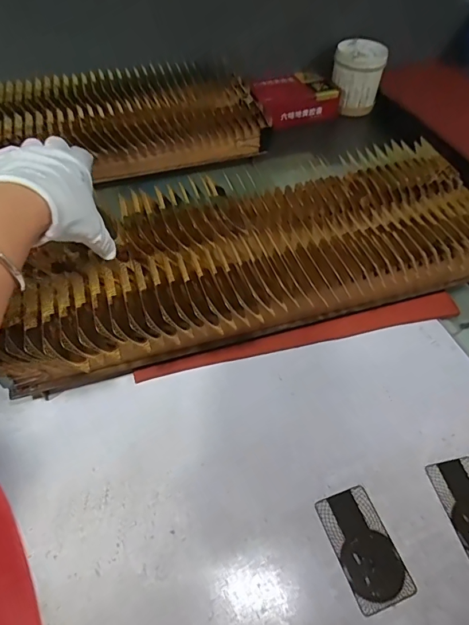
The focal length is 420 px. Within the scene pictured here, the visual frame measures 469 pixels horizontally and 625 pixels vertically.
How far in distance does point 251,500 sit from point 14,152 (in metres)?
0.350

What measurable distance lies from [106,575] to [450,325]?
44.5cm

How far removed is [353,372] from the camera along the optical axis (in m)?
0.446

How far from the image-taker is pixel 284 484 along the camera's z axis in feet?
1.224

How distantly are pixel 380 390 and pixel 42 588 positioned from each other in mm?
347

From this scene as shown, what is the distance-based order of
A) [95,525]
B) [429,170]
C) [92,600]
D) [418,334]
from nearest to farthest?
[92,600] → [95,525] → [418,334] → [429,170]

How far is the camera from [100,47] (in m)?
0.833

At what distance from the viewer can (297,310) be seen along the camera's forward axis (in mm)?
421

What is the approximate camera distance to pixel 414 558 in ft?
1.111

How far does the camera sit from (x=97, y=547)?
0.341 metres

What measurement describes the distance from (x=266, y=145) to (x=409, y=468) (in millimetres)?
539

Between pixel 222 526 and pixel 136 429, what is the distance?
0.390 feet

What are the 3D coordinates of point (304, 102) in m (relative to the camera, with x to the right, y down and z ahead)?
(0.132, -0.396, 0.783)

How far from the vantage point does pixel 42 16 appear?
2.588 feet

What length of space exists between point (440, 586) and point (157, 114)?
614 mm

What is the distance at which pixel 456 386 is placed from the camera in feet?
1.443

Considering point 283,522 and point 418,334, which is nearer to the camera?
point 283,522

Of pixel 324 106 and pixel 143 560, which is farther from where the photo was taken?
pixel 324 106

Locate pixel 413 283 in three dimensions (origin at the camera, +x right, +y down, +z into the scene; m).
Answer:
(0.195, -0.032, 0.453)

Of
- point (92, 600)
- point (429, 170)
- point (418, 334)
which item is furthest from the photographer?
point (429, 170)

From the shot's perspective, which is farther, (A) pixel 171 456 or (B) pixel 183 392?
(B) pixel 183 392

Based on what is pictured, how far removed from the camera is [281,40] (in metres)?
1.167

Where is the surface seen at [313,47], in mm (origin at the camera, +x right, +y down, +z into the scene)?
(213, -709, 1114)
